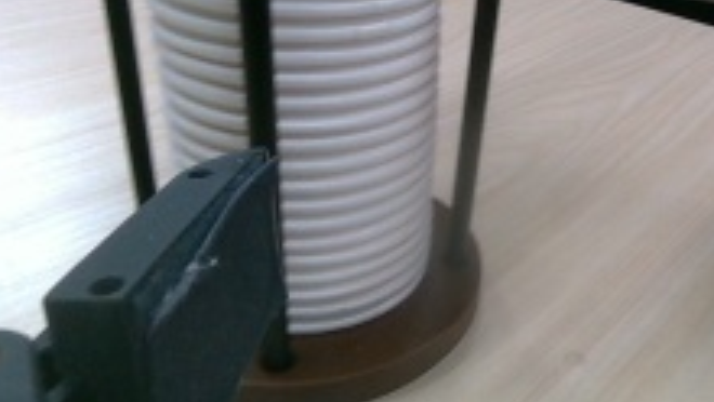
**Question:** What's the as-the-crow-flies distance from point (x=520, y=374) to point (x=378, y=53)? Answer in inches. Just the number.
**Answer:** 3.9

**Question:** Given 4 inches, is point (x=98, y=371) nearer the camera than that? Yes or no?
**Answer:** yes

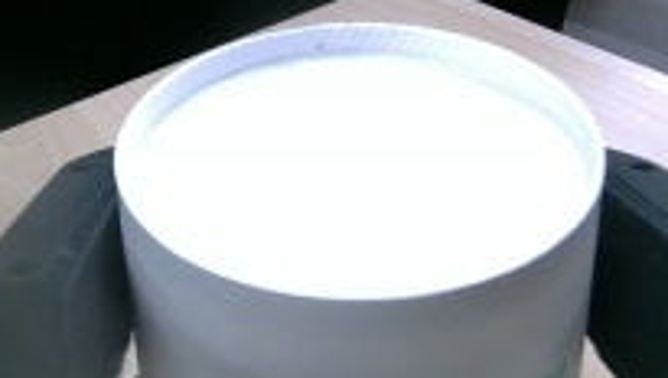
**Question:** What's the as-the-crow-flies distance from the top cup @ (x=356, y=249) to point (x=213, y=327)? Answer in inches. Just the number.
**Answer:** 0.6

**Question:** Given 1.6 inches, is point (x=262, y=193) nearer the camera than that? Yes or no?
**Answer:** no

